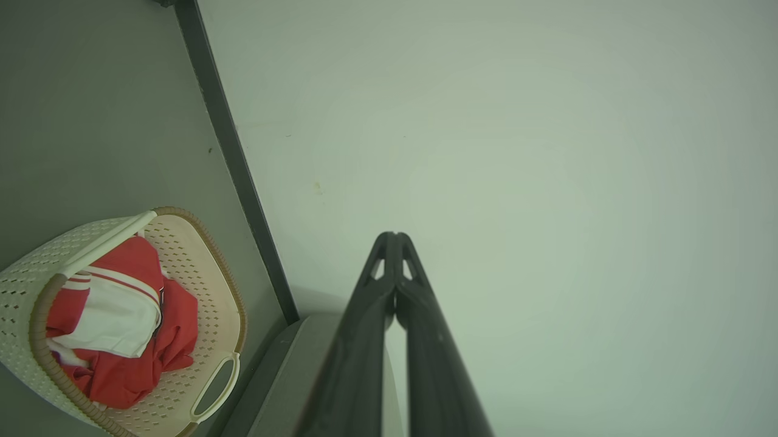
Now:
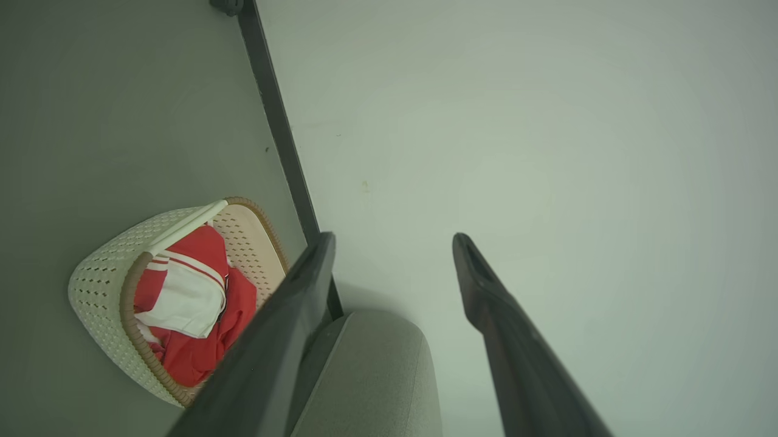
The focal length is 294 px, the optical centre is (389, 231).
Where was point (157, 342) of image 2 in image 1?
[82, 365]
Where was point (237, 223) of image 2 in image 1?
[171, 233]
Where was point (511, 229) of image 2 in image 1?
[461, 231]
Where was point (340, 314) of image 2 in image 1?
[296, 319]
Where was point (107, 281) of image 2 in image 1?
[15, 306]
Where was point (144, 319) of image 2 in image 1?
[66, 342]
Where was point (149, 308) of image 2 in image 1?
[70, 331]
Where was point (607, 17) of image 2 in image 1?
[547, 29]
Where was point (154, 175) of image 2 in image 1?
[76, 181]
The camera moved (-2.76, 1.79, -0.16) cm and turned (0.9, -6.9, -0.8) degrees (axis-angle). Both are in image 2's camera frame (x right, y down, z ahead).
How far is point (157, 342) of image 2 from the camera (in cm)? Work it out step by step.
In image 1: (82, 365)
Lens distortion: too large to triangulate
Estimated depth ≈ 38.2 cm
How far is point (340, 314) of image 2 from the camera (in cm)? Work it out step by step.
In image 1: (296, 319)
Lens distortion: small
With the camera's turn undone = (296, 319) rotated by (-0.9, 6.9, 0.8) degrees = (332, 320)
Disparity in x = 332 - 340 = -8 px, too small to triangulate
Estimated depth ≈ 87.9 cm
